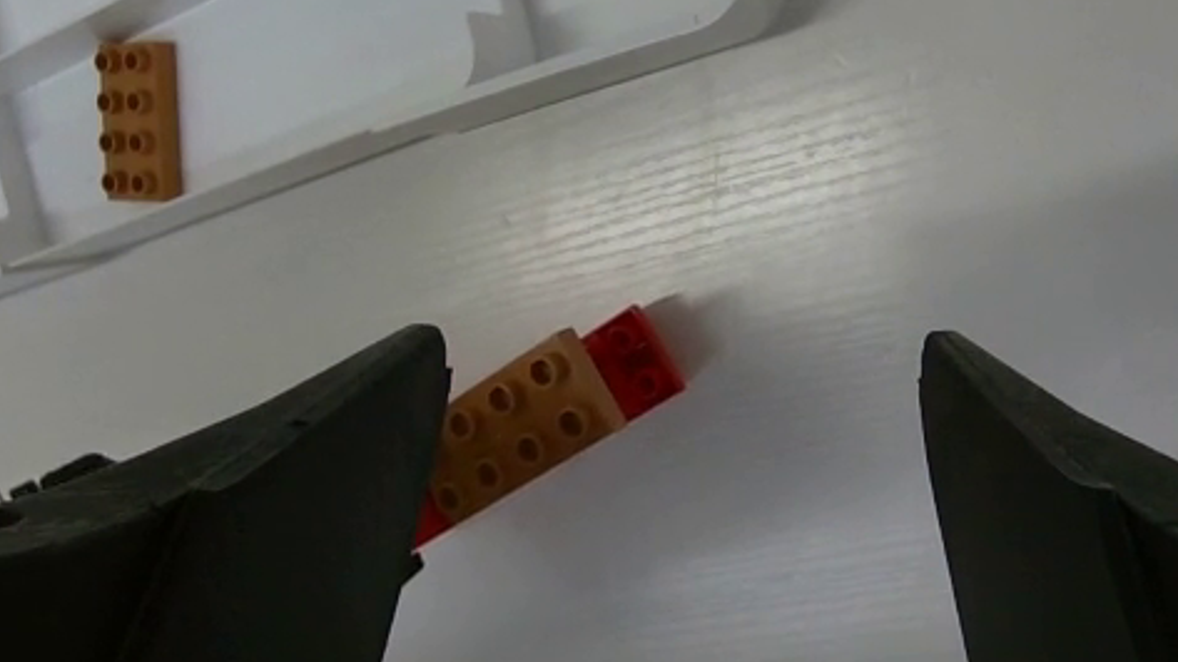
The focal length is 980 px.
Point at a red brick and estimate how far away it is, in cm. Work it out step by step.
Position in the image: (641, 352)
Endpoints: (610, 321), (659, 405)
Size in the image = sqrt((659 - 610)^2 + (405 - 321)^2) = 97 px
Real size ≈ 3.0 cm
Distance = focal length * real size / size in the image = 980 * 3.0 / 97 = 30.3 cm
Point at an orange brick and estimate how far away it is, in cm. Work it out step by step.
Position in the image: (138, 120)
Endpoints: (134, 40), (143, 201)
Size in the image = sqrt((143 - 134)^2 + (201 - 40)^2) = 161 px
Real size ≈ 6.3 cm
Distance = focal length * real size / size in the image = 980 * 6.3 / 161 = 38.3 cm
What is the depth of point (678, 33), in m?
0.276
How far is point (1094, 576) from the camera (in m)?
0.081
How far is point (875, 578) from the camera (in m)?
0.310
